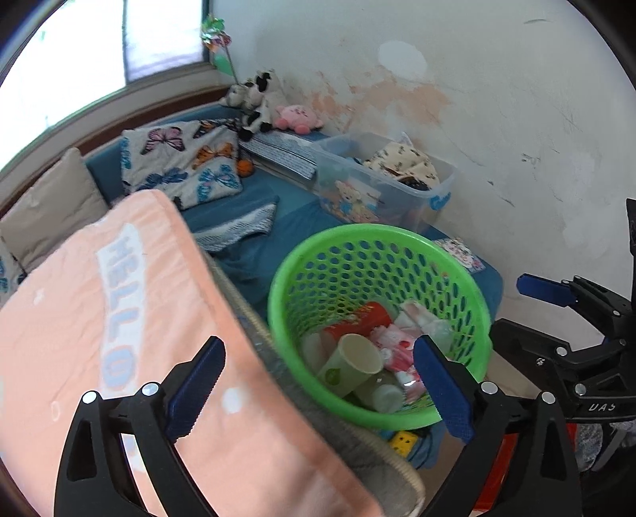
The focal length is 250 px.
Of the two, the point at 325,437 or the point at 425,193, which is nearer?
the point at 325,437

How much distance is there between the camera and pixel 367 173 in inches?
23.92

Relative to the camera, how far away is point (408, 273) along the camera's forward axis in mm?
368

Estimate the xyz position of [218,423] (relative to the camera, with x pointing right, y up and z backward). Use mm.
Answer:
(-86, -132, -170)

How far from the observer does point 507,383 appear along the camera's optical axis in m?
0.77

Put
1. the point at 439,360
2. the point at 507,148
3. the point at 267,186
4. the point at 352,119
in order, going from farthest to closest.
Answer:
the point at 267,186 → the point at 352,119 → the point at 507,148 → the point at 439,360

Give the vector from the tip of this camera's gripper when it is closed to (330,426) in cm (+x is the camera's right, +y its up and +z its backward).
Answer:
(1.2, -10.0, -5.0)

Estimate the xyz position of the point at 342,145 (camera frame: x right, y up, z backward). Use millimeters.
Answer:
(94, 471, -835)

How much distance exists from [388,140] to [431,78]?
1.031ft

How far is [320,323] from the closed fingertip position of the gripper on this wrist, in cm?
30.8

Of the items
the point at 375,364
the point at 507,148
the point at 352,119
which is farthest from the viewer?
the point at 352,119

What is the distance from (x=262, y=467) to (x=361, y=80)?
1.10 meters

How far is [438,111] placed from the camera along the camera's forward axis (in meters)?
0.61

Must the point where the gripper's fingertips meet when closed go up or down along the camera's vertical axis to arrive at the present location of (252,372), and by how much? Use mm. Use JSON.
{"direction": "down", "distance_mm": 59}

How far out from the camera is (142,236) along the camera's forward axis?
334mm

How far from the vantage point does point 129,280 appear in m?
0.27

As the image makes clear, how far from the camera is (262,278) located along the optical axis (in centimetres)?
66.8

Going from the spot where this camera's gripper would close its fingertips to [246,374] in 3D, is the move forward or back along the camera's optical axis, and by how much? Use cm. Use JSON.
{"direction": "forward", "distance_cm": 7.4}

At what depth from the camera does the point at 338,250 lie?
1.137 ft

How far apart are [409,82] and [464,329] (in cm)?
80.5

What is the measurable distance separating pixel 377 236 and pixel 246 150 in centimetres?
104.2

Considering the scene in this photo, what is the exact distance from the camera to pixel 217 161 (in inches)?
38.55

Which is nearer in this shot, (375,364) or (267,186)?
(375,364)

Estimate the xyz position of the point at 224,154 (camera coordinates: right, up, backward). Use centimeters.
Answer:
(-44.0, 55.3, -101.2)

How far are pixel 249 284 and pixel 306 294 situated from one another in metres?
0.34

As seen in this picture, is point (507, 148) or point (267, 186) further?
point (267, 186)

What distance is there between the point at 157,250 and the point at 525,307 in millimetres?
1124
